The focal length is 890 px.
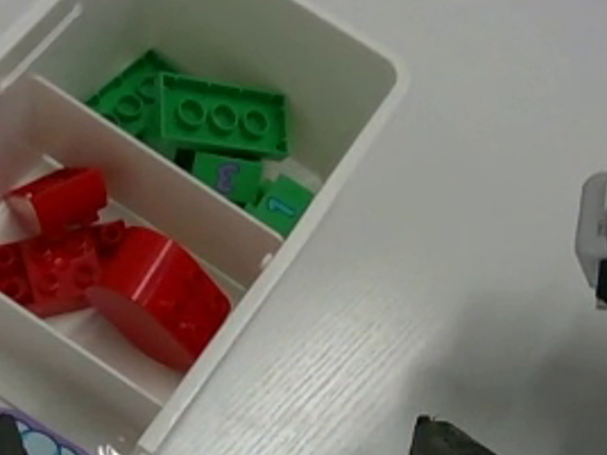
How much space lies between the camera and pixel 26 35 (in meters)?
0.352

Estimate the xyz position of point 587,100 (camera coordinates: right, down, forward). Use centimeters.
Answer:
(16.1, -7.1, 52.6)

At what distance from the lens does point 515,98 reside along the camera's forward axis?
514 millimetres

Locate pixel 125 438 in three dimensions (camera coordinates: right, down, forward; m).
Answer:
(-0.077, 0.091, 0.372)

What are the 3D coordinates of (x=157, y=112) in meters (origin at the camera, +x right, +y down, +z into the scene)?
(-0.066, -0.051, 0.402)

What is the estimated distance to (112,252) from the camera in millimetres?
391

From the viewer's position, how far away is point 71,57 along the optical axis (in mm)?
398

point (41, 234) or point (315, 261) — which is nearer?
point (41, 234)

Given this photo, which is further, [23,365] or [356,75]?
[356,75]

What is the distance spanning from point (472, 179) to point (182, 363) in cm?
19.4

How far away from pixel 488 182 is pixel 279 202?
133mm

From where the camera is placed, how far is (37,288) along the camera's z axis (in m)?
0.377

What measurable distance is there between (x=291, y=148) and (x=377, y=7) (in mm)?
118

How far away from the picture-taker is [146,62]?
45.4 centimetres

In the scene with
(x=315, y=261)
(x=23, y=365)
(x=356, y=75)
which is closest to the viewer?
(x=23, y=365)

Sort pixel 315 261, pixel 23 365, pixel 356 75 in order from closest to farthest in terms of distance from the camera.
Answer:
1. pixel 23 365
2. pixel 356 75
3. pixel 315 261

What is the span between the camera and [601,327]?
46.1cm

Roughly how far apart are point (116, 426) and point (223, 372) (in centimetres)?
5.8

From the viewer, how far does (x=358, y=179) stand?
46.8 cm

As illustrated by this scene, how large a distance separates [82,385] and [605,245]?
0.209 metres

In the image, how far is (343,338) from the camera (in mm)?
426

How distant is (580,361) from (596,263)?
0.453 feet
